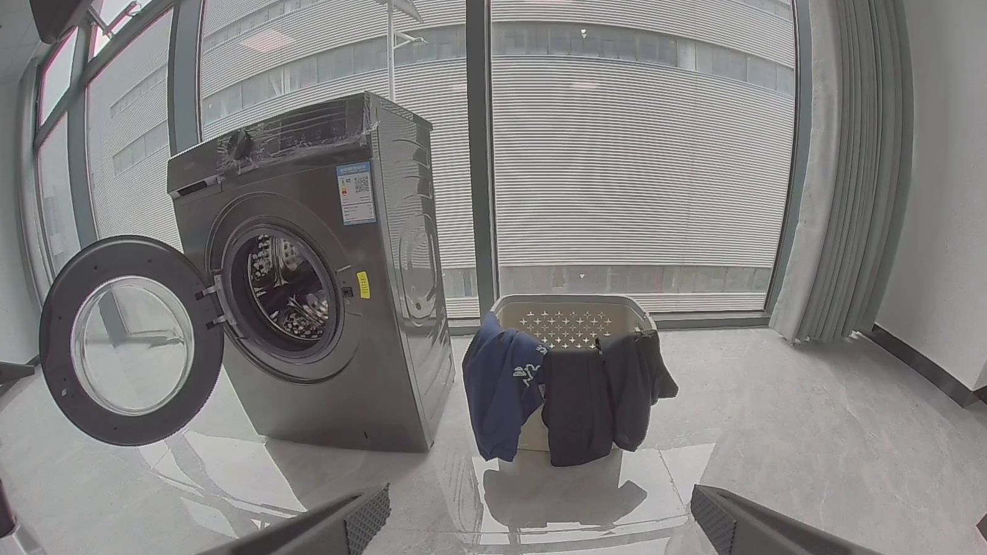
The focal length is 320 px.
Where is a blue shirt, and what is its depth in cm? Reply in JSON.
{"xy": [500, 384], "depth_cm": 66.2}
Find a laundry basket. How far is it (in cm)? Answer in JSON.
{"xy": [576, 321], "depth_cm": 91.1}
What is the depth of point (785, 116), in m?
1.11
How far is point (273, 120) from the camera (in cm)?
44.3
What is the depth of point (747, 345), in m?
1.32
